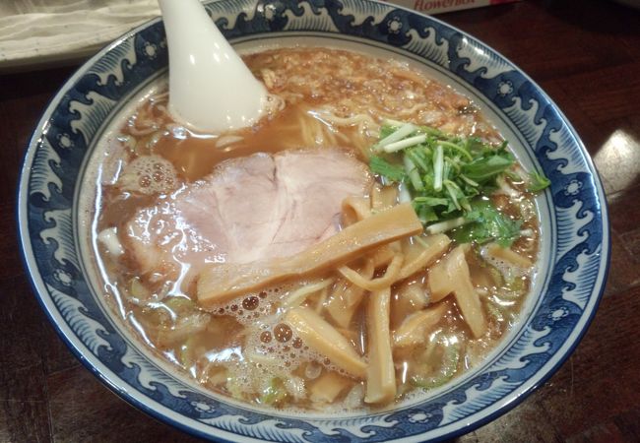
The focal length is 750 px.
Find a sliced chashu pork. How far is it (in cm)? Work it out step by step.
Pixel: (247, 211)
Edges: (131, 248), (367, 171)
Size in the image = √((367 - 131)² + (248 - 171)²) = 248 px
Real size ≈ 9.0 cm
Depth = focal length · real size / size in the image = 750 · 9.0 / 248 = 27.2 cm
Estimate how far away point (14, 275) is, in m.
0.27
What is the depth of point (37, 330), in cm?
25.7
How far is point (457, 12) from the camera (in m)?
0.37
